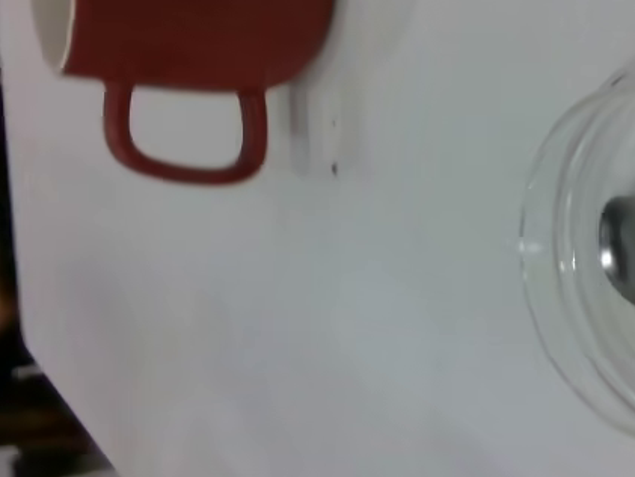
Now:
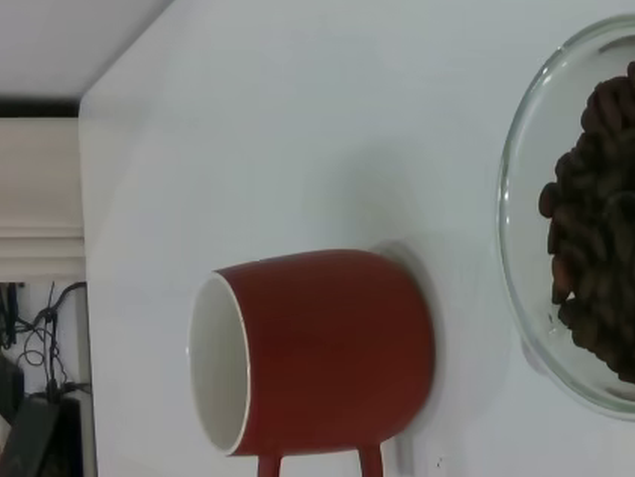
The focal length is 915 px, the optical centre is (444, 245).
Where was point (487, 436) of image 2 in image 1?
[389, 84]
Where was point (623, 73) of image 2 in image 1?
out of view
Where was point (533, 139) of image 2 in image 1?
out of view
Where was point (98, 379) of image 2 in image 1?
[4, 48]
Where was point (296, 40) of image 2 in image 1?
out of view
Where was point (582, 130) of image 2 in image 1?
out of view
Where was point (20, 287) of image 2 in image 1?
out of view
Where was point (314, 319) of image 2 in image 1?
out of view
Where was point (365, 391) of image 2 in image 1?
[239, 14]
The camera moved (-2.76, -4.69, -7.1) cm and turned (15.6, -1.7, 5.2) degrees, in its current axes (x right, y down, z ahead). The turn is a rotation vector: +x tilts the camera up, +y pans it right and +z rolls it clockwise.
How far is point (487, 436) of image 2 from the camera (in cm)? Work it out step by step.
Match in image 1: (389, 84)
Lens distortion: small
Without the rotation = (389, 84) rotated by (-15.6, 1.7, -5.2) degrees = (414, 339)
Parallax in y = 339 - 436 = -97 px
Pixels from centre = 339 - 245 = 94 px
Depth = (focal length * move down - pixels from centre * move ahead) / parallax = (915 * (-4.69) - 94 * (-7.1)) / (-97) = (-4291.35 - (-667.4)) / (-97) = -3623.95 / (-97) = 37.4 cm
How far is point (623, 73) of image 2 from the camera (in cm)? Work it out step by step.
Match in image 1: out of view, so can't triangulate
Depth ~ 21.6 cm
